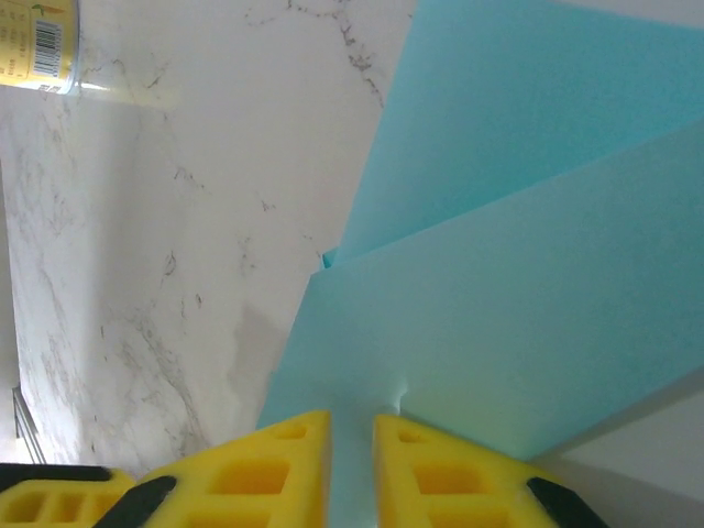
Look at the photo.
Input: Please report the distance between the lens and the point at (19, 322).
Output: about 0.503 meters
Input: Please report the distance between the lens and the point at (206, 338).
Output: about 0.156 meters
Input: Please report the distance between the lens and the point at (364, 138).
Output: about 0.092 meters
